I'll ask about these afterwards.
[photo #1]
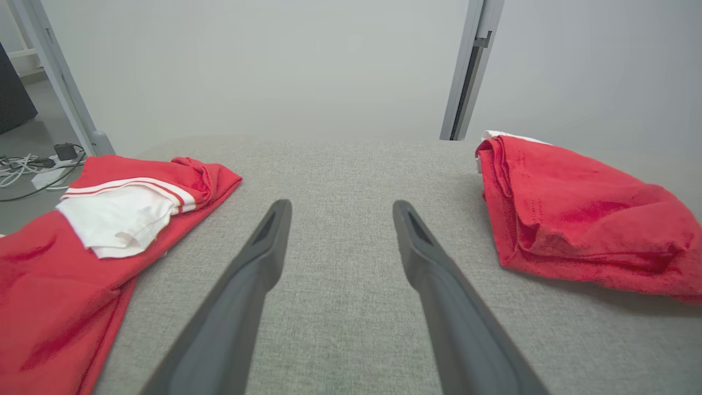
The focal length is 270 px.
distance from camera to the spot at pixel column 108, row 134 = 77.8 centimeters
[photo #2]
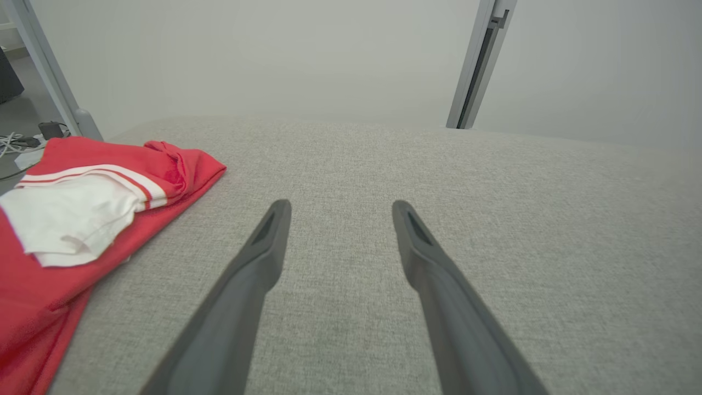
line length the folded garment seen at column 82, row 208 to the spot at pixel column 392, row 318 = 20.6 centimeters
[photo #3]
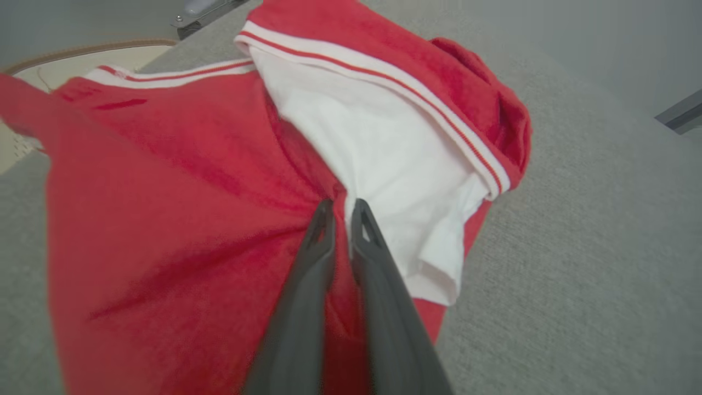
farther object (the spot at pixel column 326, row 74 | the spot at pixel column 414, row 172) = The spot at pixel column 326, row 74
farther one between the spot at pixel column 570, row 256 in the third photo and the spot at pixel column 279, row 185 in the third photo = The spot at pixel column 570, row 256 in the third photo
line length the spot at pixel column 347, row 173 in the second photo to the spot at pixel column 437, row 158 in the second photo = 10.2 centimeters
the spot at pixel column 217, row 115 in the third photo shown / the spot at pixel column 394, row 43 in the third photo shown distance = 10.6 centimeters
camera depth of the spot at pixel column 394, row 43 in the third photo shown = 15.6 centimeters
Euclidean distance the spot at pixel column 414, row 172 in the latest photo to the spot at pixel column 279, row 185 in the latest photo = 6.0 centimeters
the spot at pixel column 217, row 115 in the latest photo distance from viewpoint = 12.8 centimeters
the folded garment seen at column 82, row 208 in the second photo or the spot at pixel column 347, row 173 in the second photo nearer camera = The folded garment seen at column 82, row 208 in the second photo
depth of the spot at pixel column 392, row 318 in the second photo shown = 15.3 centimeters
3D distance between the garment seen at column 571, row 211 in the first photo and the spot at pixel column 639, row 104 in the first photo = 76.9 centimeters
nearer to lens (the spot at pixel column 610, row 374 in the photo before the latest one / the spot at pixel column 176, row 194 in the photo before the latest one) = The spot at pixel column 610, row 374 in the photo before the latest one
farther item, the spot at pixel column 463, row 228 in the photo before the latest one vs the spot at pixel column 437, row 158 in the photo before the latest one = The spot at pixel column 437, row 158 in the photo before the latest one
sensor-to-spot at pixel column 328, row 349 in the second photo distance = 14.0 centimeters
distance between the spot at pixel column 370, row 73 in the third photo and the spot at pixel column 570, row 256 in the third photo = 14.8 centimeters
